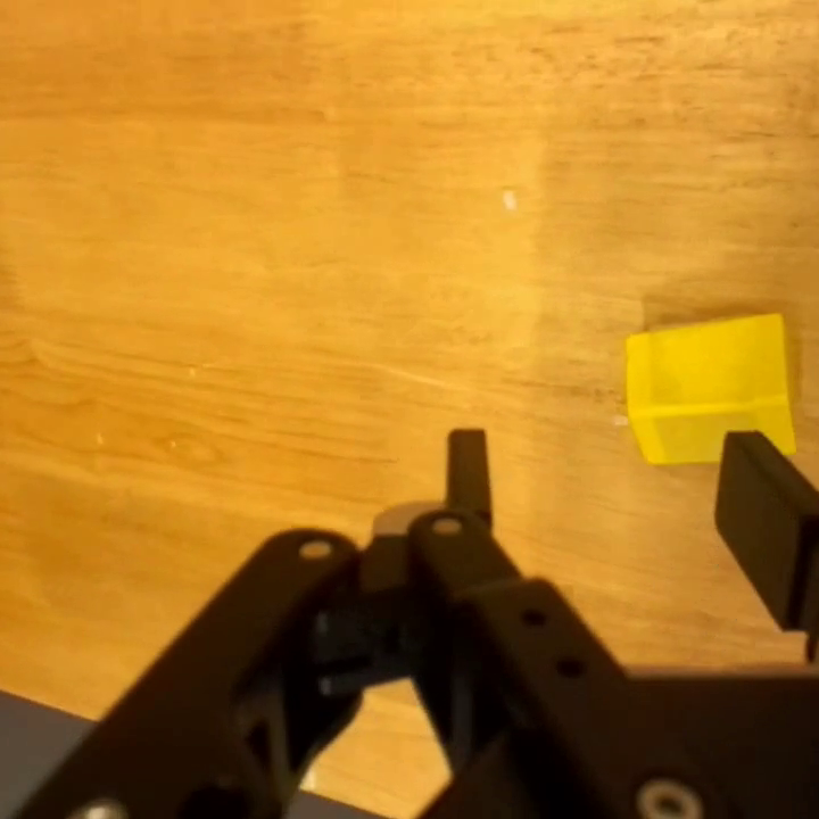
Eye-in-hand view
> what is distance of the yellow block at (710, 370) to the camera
roughly 8.8 inches
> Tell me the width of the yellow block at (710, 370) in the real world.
roughly 1.8 inches
